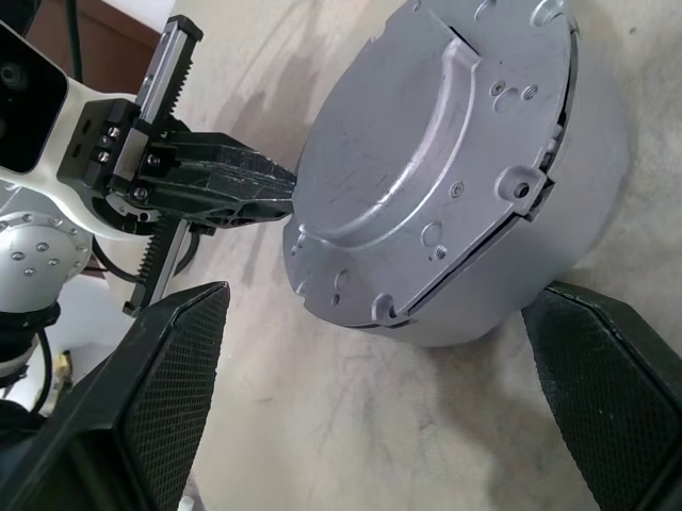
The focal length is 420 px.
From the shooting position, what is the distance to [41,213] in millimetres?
219

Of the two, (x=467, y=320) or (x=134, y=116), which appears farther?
(x=134, y=116)

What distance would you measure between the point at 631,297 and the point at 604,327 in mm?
24

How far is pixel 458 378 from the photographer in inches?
4.29

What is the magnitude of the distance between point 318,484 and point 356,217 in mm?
98

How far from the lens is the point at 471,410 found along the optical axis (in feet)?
0.342

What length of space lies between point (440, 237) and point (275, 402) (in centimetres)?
11.9

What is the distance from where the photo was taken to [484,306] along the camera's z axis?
85mm

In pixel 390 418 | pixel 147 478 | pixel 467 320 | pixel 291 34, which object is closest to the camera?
pixel 147 478

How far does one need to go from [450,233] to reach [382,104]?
0.135ft

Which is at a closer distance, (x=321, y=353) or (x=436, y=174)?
(x=436, y=174)

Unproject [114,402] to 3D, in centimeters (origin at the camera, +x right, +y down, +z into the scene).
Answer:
(-3.0, 2.0, 5.7)

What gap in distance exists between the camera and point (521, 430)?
0.308 ft

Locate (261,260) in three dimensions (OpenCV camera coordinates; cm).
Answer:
(-3.6, 0.2, 20.5)

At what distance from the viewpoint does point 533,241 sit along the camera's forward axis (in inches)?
2.94

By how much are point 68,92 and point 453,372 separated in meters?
0.162

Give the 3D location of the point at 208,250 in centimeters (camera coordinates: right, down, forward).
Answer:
(-7.7, -0.3, 25.4)

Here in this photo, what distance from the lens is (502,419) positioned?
0.321ft

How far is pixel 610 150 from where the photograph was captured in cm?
7.7

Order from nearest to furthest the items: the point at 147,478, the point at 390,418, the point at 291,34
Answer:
the point at 147,478
the point at 390,418
the point at 291,34

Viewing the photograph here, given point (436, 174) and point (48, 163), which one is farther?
point (48, 163)

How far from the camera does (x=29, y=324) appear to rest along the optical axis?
0.250 meters
